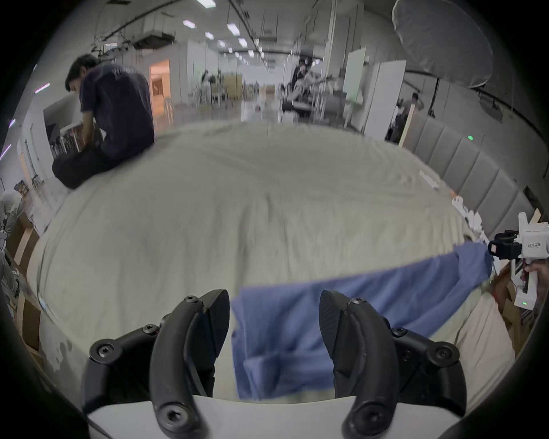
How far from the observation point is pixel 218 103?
447.9 cm

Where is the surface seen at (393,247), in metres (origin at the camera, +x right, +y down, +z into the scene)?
(0.241, 0.054, 0.271)

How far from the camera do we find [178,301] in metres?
0.174

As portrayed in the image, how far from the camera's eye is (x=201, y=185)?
35.1 cm

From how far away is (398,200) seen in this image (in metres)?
0.396

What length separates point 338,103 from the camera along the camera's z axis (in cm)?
403.3

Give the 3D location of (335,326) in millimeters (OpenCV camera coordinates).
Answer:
(35, 62, 78)

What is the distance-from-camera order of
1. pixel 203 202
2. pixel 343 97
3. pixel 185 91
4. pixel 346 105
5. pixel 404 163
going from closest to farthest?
1. pixel 203 202
2. pixel 404 163
3. pixel 343 97
4. pixel 346 105
5. pixel 185 91

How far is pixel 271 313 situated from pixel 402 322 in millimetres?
198

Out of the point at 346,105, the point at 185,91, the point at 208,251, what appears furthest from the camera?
the point at 185,91

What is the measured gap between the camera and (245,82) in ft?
15.587

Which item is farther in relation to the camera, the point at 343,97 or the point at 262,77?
the point at 262,77

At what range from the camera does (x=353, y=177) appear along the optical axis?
1.477 ft

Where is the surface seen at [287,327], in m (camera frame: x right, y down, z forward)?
(0.015, 0.125, 0.164)

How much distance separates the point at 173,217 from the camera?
273mm

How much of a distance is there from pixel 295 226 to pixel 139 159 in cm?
65.6

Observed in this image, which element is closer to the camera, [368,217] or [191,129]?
[368,217]

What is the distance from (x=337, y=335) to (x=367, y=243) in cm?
24.4

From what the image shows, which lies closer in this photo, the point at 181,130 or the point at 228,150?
the point at 228,150

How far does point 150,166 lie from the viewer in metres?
0.419

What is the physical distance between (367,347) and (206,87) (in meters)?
6.970

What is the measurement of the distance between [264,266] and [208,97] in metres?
6.730

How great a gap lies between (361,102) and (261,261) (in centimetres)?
418.5
